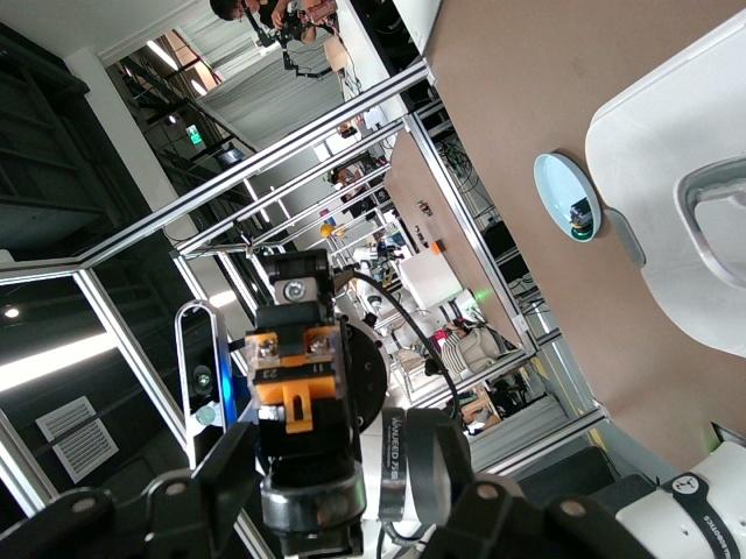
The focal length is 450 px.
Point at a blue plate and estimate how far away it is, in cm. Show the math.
Location: (568, 186)
Edges: (548, 154), (590, 239)
Apparent span = √((590 − 548)² + (239 − 154)²) = 95 px
Real span ≈ 17.1 cm
Distance from the camera = focal length × real span / apparent span = 450 × 17.1 / 95 = 81.0 cm
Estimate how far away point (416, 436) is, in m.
0.363
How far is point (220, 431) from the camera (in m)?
0.273
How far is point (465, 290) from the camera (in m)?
2.833
